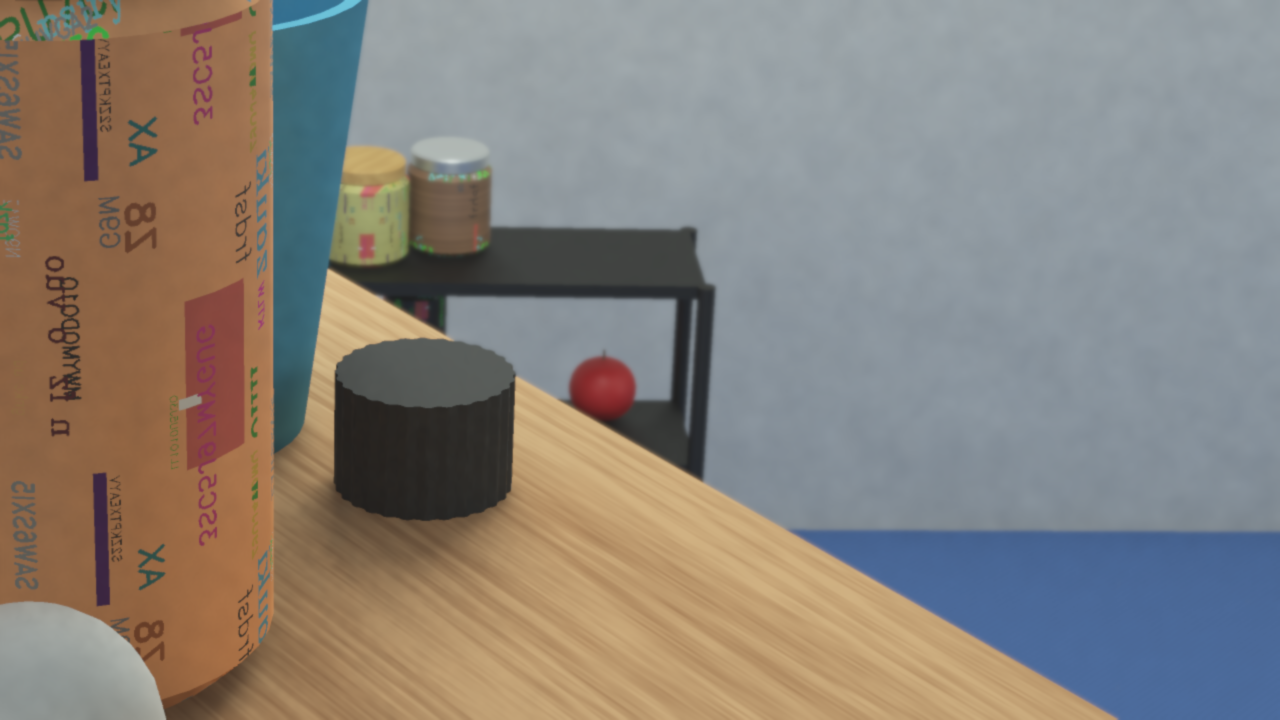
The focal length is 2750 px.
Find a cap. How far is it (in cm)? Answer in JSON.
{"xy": [423, 428], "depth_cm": 54.8}
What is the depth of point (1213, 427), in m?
3.803
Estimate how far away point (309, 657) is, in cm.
50.1
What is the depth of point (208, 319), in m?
0.454
